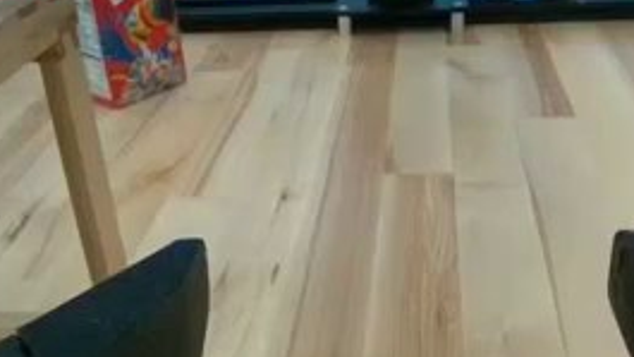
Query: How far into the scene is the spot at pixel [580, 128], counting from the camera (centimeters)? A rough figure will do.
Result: 54
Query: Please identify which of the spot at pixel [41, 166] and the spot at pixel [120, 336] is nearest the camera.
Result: spot at pixel [120, 336]
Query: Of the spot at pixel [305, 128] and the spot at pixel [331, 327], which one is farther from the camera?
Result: spot at pixel [305, 128]
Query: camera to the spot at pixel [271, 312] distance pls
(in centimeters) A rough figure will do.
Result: 38
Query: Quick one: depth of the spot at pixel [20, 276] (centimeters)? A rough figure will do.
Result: 43
